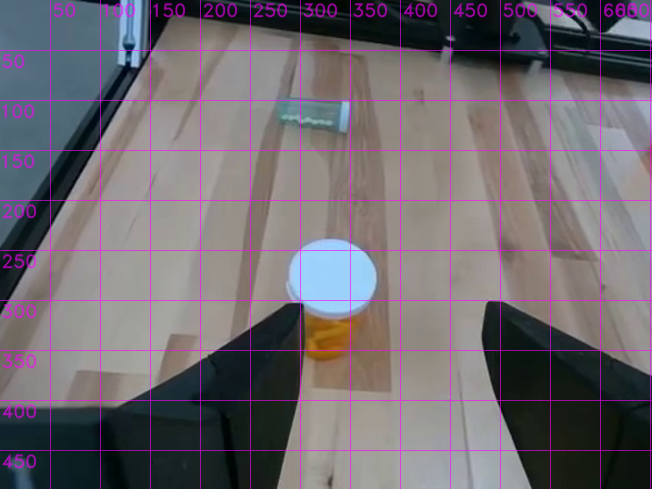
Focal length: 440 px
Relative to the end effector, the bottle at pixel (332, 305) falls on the left.
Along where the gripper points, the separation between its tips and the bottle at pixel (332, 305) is 3.7 in.
